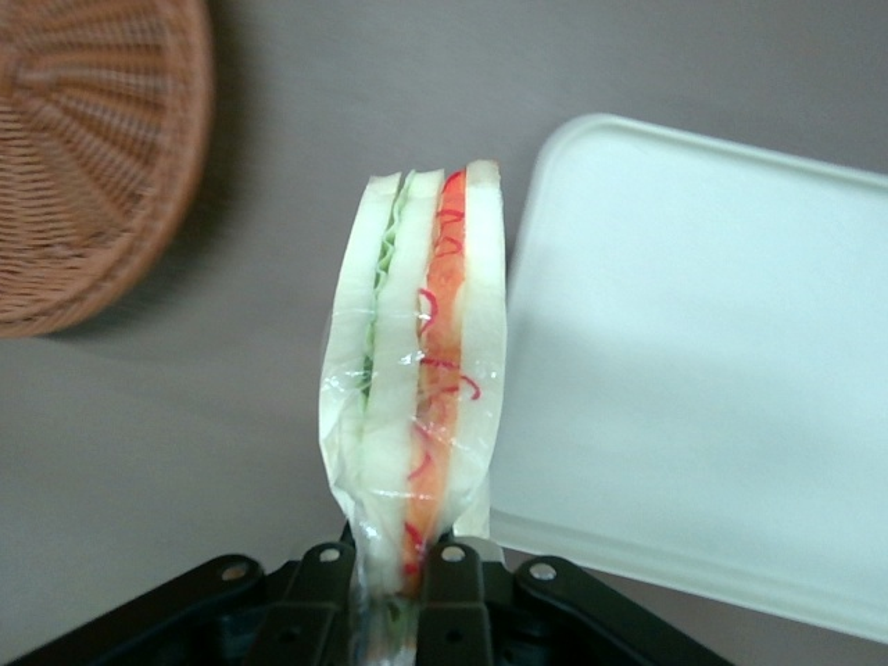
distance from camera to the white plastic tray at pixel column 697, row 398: 0.323 m
